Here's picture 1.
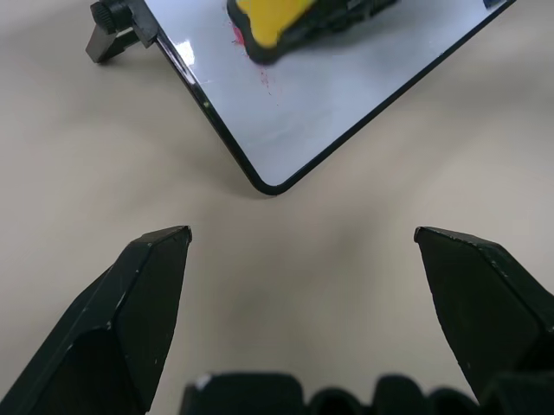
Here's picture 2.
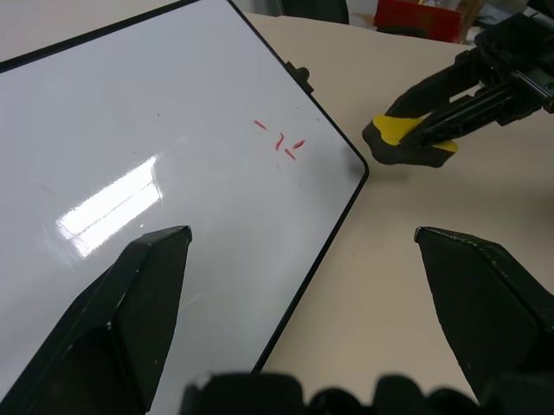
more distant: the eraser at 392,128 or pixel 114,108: The eraser at 392,128.
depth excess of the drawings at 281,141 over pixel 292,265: 3.4 centimetres.
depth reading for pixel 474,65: 23.0 centimetres.
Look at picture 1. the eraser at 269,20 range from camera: 14.9 centimetres.
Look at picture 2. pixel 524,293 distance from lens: 6.4 centimetres.
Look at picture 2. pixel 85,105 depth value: 17.8 centimetres.
